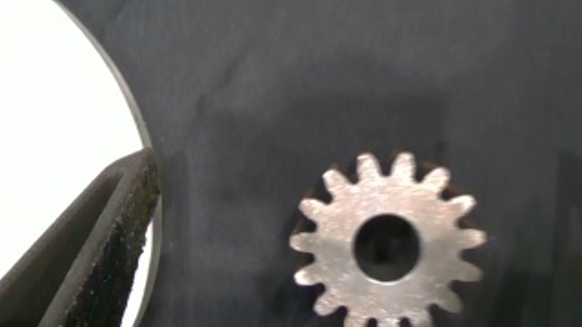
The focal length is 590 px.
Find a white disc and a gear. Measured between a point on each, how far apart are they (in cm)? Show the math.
White disc: at (17, 91), depth ~ 14.5 cm
Gear: at (397, 198), depth ~ 13.6 cm
Offset across the image ~ 9.6 cm
Depth offset = 14.5 - 13.6 = 0.9 cm
Total distance = sqrt(offset across the image**2 + depth offset**2) = sqrt(9.6**2 + 0.9**2) = 9.6 cm
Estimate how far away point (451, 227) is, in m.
0.136
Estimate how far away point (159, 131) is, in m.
0.151
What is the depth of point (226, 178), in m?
0.152
